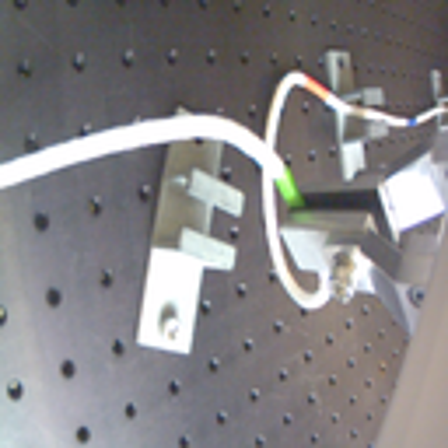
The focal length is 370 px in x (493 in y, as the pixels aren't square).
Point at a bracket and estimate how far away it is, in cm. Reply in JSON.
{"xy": [183, 246], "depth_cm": 15.1}
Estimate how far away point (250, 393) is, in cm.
20.9
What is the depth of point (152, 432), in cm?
17.1
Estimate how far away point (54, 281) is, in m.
0.145
